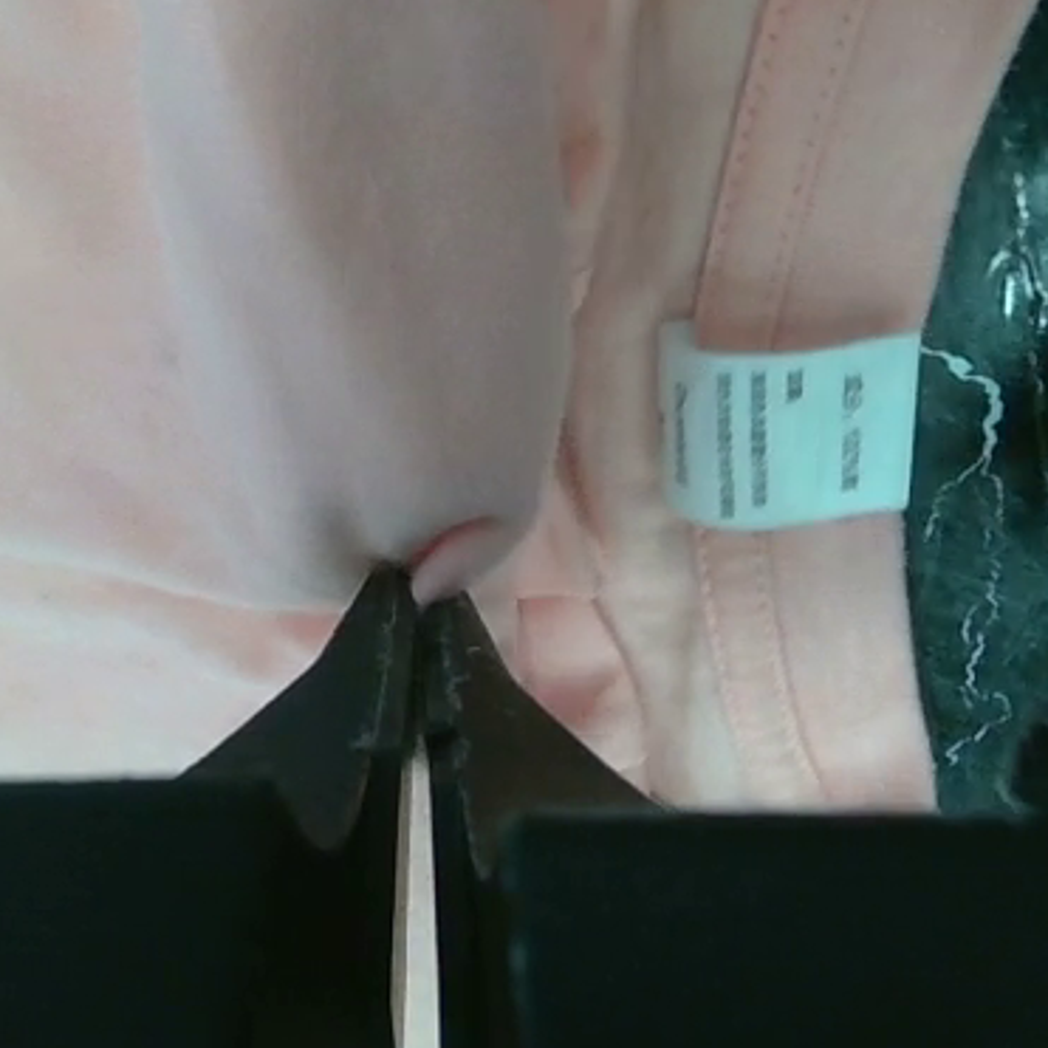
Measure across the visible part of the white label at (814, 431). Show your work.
Actual size ~ 3.1 cm
Edge pixels: (666, 424), (912, 436)
Size in pixels = sqrt((912 - 666)**2 + (436 - 424)**2) = 246 px
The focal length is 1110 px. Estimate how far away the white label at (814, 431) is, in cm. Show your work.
Depth = focal length * actual size / size in pixels = 1110 * 3.1 / 246 = 14.0 cm
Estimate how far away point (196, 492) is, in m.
0.17
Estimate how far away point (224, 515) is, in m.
0.17
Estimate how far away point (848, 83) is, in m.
0.12
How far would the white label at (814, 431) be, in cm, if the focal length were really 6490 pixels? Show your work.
Depth = focal length * actual size / size in pixels = 6490 * 3.1 / 246 = 81.8 cm
